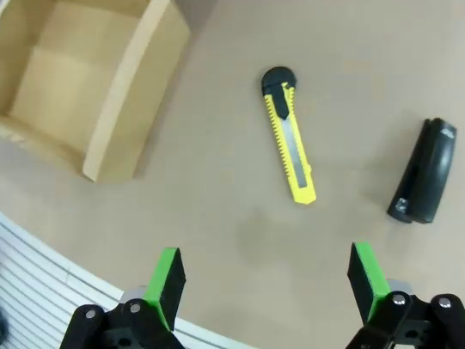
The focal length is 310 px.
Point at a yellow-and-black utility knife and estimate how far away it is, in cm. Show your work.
Location: (279, 81)
Edges: (276, 67), (299, 202)
Apparent size = √((299 - 276)² + (202 - 67)²) = 137 px
True size ≈ 14.4 cm
Depth = focal length × true size / apparent size = 310 × 14.4 / 137 = 32.6 cm
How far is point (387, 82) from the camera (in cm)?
32.8
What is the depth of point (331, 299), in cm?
32.9
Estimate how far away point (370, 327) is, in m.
0.077
